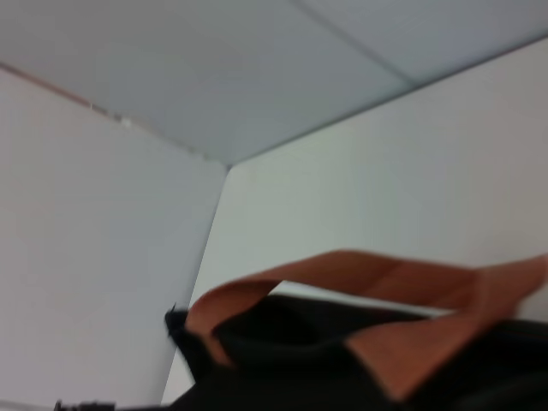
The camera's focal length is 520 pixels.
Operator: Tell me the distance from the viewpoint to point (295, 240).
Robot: approximately 0.598 m
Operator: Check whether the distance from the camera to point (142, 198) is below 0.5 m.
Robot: no
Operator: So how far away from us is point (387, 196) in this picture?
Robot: approximately 0.490 m
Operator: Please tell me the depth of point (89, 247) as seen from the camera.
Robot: approximately 0.748 m
